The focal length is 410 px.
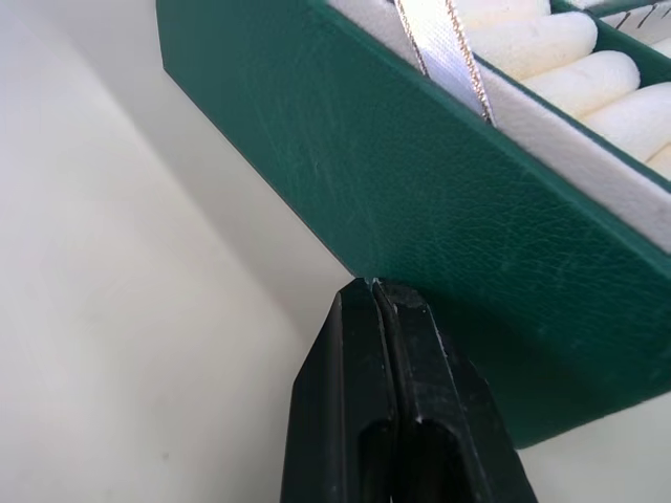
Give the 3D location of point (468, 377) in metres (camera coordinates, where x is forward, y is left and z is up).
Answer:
(0.063, -0.020, -0.019)

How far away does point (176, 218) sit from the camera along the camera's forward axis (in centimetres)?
11.4

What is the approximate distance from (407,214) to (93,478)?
0.076 m

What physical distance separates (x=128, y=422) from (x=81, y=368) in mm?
16

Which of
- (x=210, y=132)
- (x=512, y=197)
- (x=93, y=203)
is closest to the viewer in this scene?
(x=512, y=197)

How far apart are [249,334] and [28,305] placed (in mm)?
49

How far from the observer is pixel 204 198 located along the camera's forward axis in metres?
0.119

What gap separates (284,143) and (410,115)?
0.045 m

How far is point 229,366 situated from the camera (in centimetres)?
9.3

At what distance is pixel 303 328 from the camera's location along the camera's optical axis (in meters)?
0.100

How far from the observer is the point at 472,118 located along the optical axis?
0.062 meters

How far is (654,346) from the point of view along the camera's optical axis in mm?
56

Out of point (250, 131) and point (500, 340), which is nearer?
point (500, 340)

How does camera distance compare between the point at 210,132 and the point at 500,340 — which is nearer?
the point at 500,340

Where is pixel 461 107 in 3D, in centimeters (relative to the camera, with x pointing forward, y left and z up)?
(6.3, -2.0, 2.2)

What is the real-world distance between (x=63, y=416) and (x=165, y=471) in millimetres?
23

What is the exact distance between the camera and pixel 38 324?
0.090 m

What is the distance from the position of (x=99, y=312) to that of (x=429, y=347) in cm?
7.5

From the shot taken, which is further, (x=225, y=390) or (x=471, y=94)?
(x=225, y=390)

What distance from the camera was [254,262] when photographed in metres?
0.109

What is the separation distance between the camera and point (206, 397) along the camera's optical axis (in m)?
0.088

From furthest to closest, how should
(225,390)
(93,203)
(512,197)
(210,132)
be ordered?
1. (210,132)
2. (93,203)
3. (225,390)
4. (512,197)

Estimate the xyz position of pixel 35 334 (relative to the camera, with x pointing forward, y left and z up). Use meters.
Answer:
(0.089, 0.064, -0.018)
